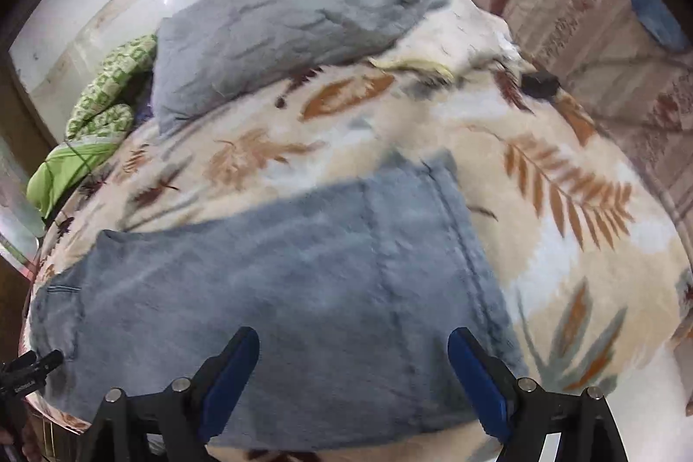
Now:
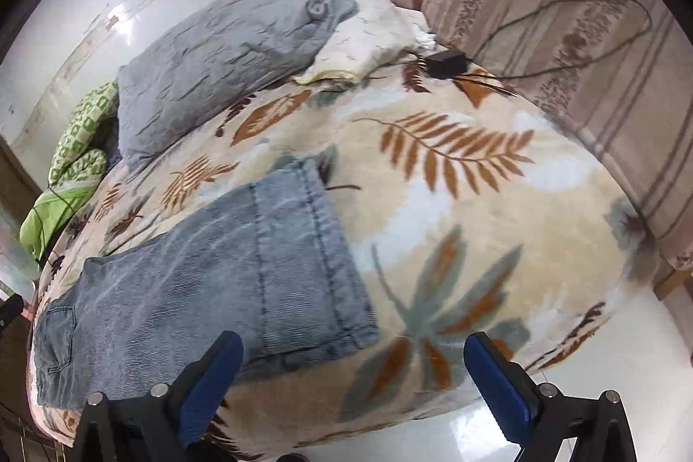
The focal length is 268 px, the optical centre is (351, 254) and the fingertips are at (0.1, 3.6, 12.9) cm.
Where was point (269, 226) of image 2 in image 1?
[395, 246]
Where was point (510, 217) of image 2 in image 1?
[622, 277]
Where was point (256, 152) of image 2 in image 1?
[359, 139]
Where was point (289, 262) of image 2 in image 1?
[434, 304]
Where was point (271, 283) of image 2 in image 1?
[411, 330]
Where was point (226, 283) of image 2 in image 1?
[334, 316]
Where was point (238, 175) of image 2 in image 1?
[329, 162]
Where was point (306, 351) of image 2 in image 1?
[451, 415]
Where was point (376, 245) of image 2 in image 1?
[520, 292]
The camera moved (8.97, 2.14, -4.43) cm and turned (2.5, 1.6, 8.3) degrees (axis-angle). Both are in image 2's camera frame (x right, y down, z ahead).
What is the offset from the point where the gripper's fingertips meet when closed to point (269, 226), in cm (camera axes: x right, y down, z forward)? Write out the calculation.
In image 1: (395, 246)
Lens distortion: small
With the camera's turn undone = (395, 246) rotated by (-2.5, -1.6, -8.3) degrees = (387, 252)
Parallax in x = 387 - 269 = 118 px
Pixels from centre = 387 - 351 = 36 px
Depth = (focal length × move right - pixels from centre × move ahead) / parallax = (268 × 8.97 - 36 × (-4.43)) / 118 = (2403.96 - (-159.48)) / 118 = 2563.44 / 118 = 21.7 cm
Right of the camera ≈ -6.9 cm
Down from the camera ≈ -2.3 cm
Offset = (right, down, depth) - fingertips = (-6.9, -2.3, 21.7) - (0.1, 3.6, 12.9) = (-7.0, -5.9, 8.8) cm
Would closing now pinch that exact spot? no
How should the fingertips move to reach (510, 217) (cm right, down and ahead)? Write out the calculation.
In image 1: (622, 277)
Lens distortion: too large to triangulate
Estimated depth ≈ 17.9 cm
Right of the camera ≈ 12.3 cm
Down from the camera ≈ -2.9 cm
Offset = (right, down, depth) - fingertips = (12.3, -2.9, 17.9) - (0.1, 3.6, 12.9) = (12.2, -6.5, 5.0) cm
Would closing now pinch that exact spot? no
